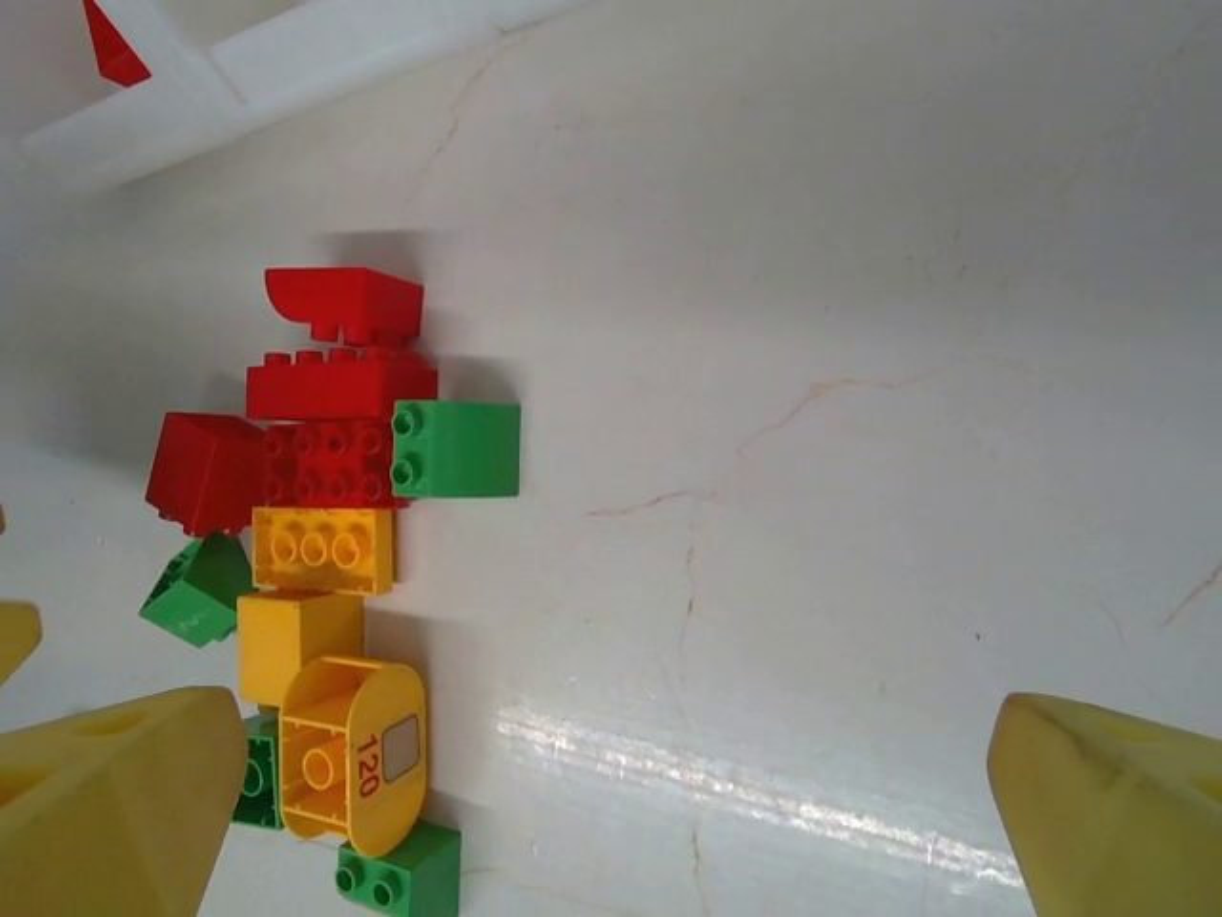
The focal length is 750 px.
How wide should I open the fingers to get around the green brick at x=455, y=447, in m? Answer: about 0.040 meters
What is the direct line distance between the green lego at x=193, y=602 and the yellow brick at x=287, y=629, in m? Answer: about 0.058 meters
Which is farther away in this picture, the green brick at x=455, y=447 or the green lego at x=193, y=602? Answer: the green lego
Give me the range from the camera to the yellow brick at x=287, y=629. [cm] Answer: about 26.4 centimeters
